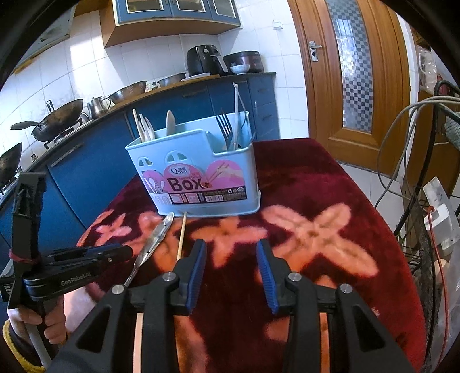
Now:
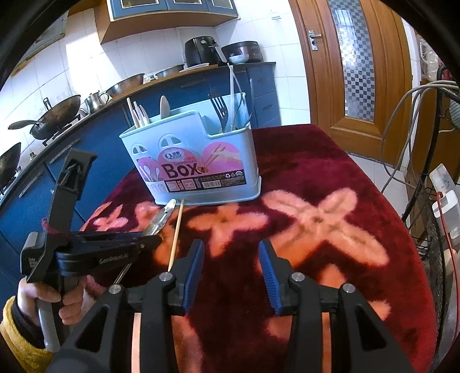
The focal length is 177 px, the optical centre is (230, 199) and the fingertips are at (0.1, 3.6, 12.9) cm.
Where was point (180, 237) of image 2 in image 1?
[184, 248]
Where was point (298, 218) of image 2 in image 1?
[295, 232]
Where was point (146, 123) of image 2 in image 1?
[151, 136]
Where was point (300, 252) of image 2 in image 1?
[297, 264]
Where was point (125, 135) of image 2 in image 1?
[131, 147]
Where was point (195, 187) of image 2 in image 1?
[199, 201]
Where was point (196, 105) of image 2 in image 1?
[201, 122]
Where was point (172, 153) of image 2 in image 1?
[178, 168]
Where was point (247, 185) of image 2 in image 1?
[248, 200]
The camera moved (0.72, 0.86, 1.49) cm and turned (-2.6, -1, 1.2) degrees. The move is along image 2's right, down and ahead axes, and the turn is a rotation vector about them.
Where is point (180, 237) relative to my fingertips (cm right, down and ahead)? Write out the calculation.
In image 1: (184, 248)
Lens distortion: small
Without the rotation = (184, 248) rotated by (2.6, 1, -1.2) degrees = (189, 240)
Parallax in x = 189 - 180 = 9 px, too small to triangulate
Depth ≈ 21.7 cm
Right of the camera ≈ -6.4 cm
Down from the camera ≈ 4.9 cm
From the fingertips = (right, down, depth) - fingertips = (-6.4, 4.9, 21.7) - (0.1, 3.6, 12.9) = (-6.5, 1.3, 8.8) cm
Between the fingers? no
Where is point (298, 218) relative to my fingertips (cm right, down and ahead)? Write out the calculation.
In image 1: (295, 232)
Lens distortion: small
Without the rotation = (295, 232) rotated by (2.6, 1, -1.2) degrees = (299, 223)
Parallax in y = 223 - 218 = 5 px, too small to triangulate
Depth ≈ 20.0 cm
Right of the camera ≈ 8.2 cm
Down from the camera ≈ 2.3 cm
From the fingertips = (right, down, depth) - fingertips = (8.2, 2.3, 20.0) - (0.1, 3.6, 12.9) = (8.1, -1.3, 7.1) cm
Between the fingers? no
